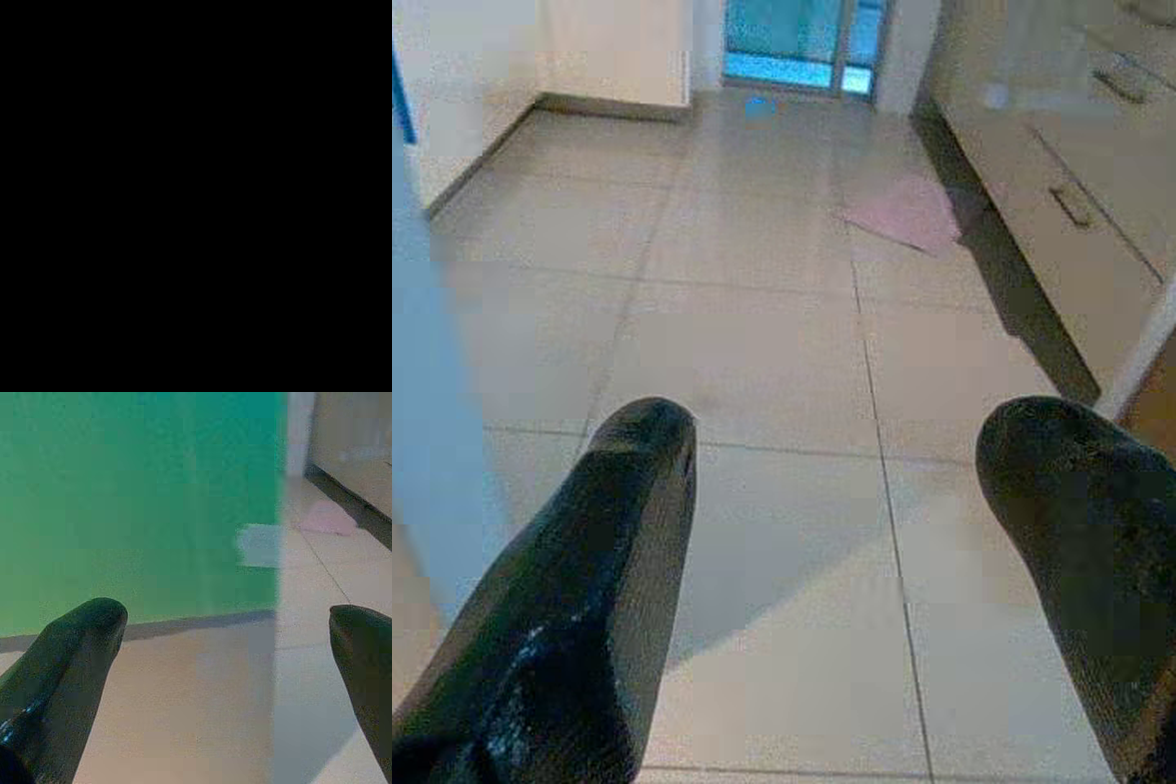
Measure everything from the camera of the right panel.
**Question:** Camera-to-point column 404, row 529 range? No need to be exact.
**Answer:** 467 millimeters

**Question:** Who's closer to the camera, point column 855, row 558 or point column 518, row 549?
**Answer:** Point column 518, row 549

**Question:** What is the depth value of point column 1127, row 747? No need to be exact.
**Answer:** 71 millimeters

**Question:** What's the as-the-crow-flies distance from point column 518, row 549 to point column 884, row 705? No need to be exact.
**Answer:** 884 millimeters

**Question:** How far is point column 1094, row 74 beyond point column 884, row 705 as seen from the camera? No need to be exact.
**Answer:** 485 millimeters

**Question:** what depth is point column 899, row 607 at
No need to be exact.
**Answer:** 950 millimeters

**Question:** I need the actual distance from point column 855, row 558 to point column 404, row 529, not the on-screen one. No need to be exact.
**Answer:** 670 millimeters

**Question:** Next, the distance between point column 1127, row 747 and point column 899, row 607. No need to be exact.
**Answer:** 929 millimeters

